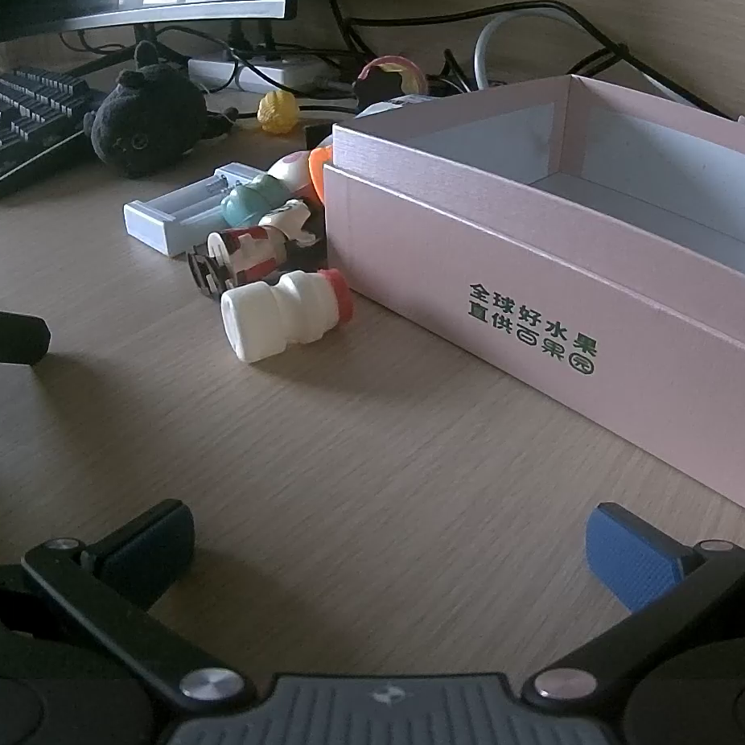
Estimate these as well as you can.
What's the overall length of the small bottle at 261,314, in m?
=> 0.047
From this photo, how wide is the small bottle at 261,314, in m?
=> 0.023
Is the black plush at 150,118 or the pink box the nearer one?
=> pink box
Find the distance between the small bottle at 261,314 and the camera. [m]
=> 0.202
